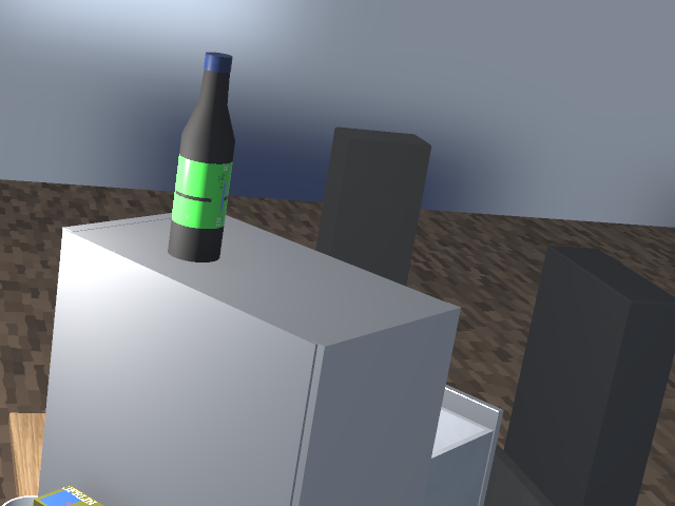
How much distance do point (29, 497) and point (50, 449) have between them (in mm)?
196

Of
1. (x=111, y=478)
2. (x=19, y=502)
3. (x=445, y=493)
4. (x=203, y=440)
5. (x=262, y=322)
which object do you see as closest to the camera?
(x=262, y=322)

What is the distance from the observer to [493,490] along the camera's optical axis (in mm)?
1896

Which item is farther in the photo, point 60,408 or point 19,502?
point 19,502

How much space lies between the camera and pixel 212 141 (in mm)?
1303

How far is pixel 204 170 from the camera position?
1.311 metres

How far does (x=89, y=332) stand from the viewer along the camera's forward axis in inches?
54.16

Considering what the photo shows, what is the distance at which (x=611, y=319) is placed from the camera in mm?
2821

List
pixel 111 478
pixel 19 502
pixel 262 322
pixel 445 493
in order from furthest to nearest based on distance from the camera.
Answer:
pixel 19 502 → pixel 445 493 → pixel 111 478 → pixel 262 322

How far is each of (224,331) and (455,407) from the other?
0.467 meters

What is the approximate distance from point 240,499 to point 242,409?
0.322ft

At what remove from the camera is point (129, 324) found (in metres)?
1.328

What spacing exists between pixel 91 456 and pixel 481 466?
0.505 meters

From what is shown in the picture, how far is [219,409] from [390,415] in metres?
0.185

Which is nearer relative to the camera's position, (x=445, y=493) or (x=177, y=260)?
(x=177, y=260)

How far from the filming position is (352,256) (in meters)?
2.878

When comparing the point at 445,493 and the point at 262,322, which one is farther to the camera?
the point at 445,493

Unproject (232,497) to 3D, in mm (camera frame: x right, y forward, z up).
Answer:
(-111, 1256, -258)

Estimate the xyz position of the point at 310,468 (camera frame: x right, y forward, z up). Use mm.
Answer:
(-27, 1197, -217)

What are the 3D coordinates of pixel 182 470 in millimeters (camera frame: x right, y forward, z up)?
(-169, 1301, -238)

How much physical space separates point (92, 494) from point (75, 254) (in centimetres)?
28.7

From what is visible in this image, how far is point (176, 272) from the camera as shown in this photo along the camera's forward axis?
51.07 inches

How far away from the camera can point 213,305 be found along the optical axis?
123.8 centimetres
